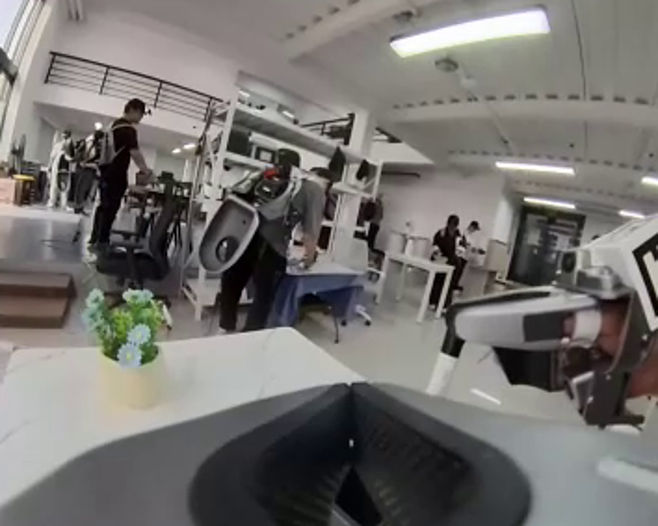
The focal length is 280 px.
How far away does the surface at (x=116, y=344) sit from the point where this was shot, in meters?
0.397 meters

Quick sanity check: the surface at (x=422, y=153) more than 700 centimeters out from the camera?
No

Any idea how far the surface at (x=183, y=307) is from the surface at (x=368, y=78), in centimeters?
335.2 centimeters

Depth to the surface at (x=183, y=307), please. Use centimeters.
240.9 centimeters

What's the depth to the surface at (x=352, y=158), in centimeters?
304.4 centimeters

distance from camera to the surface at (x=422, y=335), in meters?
3.037 meters

